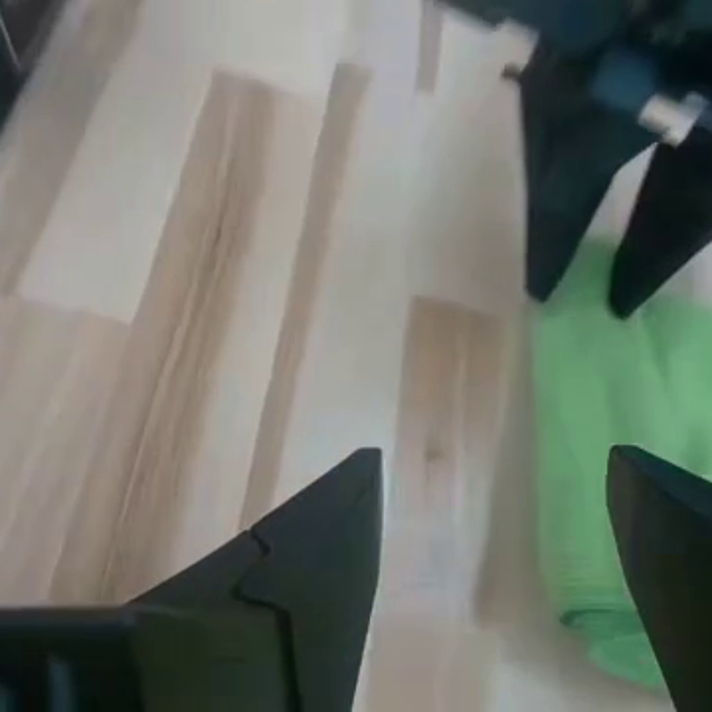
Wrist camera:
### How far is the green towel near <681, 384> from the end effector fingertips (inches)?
approximately 7.3 inches

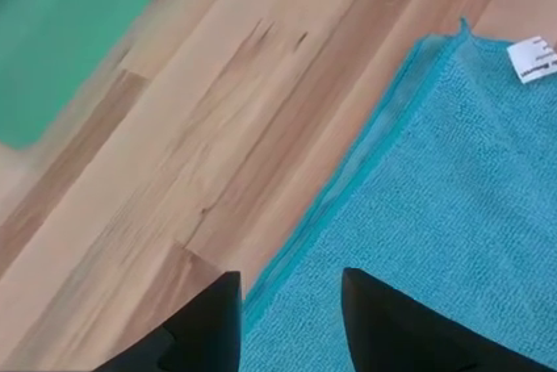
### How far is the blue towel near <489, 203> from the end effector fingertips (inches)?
approximately 5.9 inches

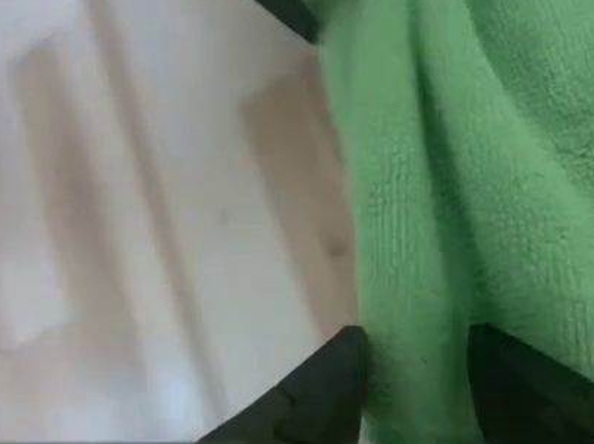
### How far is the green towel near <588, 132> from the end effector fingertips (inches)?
approximately 2.4 inches

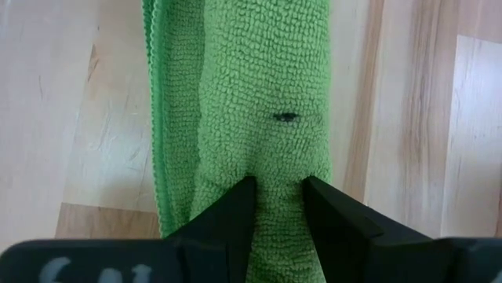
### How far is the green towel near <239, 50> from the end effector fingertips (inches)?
approximately 2.3 inches

